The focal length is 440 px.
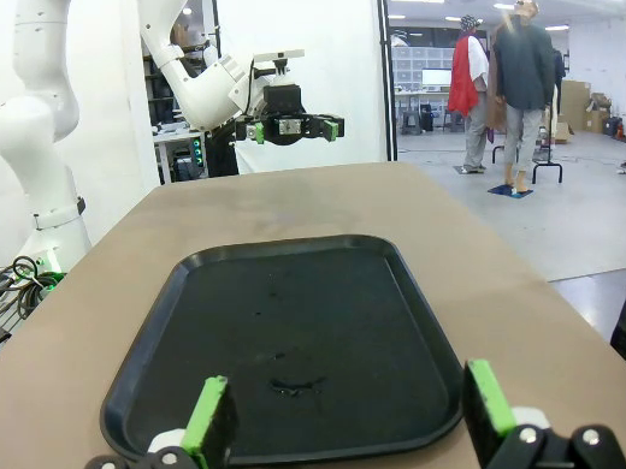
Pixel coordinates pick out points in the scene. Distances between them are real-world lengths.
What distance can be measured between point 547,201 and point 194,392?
12.277 feet

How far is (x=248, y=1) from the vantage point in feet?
7.218

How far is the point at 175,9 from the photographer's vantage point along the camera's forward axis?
66.7 cm

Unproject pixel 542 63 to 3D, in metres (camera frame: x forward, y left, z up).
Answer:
(3.123, -1.910, 1.430)

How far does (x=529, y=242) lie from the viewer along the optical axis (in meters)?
2.663

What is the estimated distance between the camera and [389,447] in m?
0.227

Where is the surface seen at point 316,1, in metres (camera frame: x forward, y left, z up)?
(2.145, -0.020, 1.257)

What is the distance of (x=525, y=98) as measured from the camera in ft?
10.665

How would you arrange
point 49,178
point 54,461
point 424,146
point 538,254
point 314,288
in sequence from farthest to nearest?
point 424,146 → point 538,254 → point 49,178 → point 314,288 → point 54,461

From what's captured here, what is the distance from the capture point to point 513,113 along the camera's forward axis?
3.452m

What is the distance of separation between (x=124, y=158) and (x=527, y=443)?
79.53 inches

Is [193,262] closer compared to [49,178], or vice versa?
[193,262]

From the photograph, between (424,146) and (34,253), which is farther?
(424,146)

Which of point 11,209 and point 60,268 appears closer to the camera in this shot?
point 60,268

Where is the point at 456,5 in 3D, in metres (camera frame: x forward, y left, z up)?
(4.852, -1.830, 2.909)

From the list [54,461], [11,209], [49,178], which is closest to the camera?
[54,461]

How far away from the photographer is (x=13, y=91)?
5.506ft

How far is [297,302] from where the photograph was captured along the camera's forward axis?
1.317 feet

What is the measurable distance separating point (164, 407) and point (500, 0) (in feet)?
19.748

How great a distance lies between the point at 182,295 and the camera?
1.437ft

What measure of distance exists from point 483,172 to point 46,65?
4309 millimetres

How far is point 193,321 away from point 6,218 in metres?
2.090

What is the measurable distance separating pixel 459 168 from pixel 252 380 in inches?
180.31
